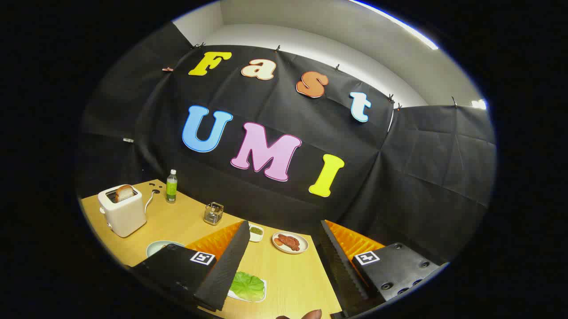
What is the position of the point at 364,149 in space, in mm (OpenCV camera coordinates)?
(498, -121, 845)

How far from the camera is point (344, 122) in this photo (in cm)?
81.6

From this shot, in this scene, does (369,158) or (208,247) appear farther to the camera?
(369,158)

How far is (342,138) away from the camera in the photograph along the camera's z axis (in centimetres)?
82.8

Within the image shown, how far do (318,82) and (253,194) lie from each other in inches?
35.54

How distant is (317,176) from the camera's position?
2.780ft

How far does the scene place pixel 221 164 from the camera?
0.802 metres

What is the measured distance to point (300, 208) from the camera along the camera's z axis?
866 millimetres

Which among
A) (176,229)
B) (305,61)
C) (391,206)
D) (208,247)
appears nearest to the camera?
(208,247)

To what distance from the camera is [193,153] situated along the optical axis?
78.3 cm

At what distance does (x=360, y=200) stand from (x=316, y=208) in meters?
0.292

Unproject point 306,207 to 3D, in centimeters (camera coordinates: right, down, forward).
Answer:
(11.5, 29.9, 86.8)

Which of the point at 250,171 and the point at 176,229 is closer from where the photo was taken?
the point at 176,229

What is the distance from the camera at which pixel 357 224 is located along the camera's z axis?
796 mm

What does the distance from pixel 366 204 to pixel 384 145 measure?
471 mm

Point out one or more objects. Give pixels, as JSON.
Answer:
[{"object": "tray", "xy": [232, 294]}, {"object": "toaster", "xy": [122, 211]}, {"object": "counter", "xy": [293, 274]}]

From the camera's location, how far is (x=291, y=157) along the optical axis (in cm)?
82.3

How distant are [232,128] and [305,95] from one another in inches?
19.34
